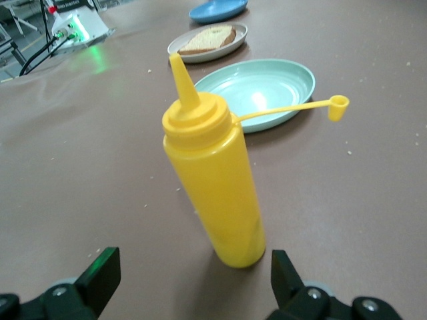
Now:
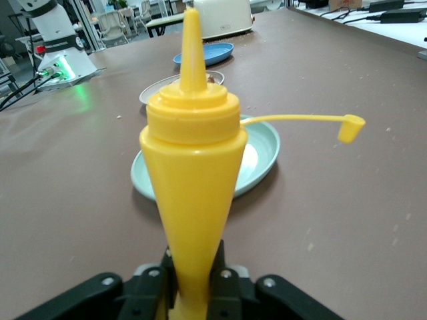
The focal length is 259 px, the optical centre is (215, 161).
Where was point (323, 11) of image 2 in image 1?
out of view
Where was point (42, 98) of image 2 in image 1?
[61, 60]
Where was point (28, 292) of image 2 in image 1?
[124, 201]
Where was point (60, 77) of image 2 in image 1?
[75, 38]
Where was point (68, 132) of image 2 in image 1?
[103, 87]
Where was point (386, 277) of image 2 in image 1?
[411, 166]
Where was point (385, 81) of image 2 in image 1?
[404, 22]
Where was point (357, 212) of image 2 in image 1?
[385, 127]
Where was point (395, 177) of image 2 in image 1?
[416, 100]
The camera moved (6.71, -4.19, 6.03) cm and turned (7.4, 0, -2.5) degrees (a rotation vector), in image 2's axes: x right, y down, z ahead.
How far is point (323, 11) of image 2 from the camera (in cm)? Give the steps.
Same point in image 1: out of view, so can't triangulate
Estimated depth: about 120.1 cm
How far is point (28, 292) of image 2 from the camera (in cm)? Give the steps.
Same point in image 1: (124, 201)
Lens distortion: small
With the camera's turn undone = (124, 201) rotated by (-7.4, 0, 2.5) degrees = (119, 232)
Disparity in x = 119 - 28 = 91 px
Pixels from centre = 119 - 215 = -96 px
Depth = (focal length * move right - pixels from centre * move ahead) / disparity = (259 * 6.71 - (-96) * 6.03) / 91 = (1737.89 - (-578.88)) / 91 = 2316.77 / 91 = 25.5 cm
